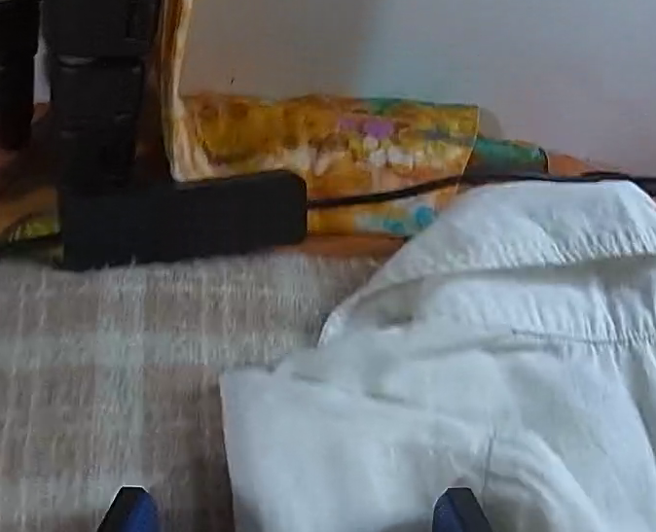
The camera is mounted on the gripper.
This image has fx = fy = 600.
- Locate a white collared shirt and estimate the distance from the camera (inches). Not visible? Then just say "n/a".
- (552, 438), 5.4 inches
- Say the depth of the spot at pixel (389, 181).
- 7.1 inches.
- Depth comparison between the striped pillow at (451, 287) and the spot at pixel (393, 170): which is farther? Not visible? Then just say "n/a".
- n/a
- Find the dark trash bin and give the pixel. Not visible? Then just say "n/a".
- n/a
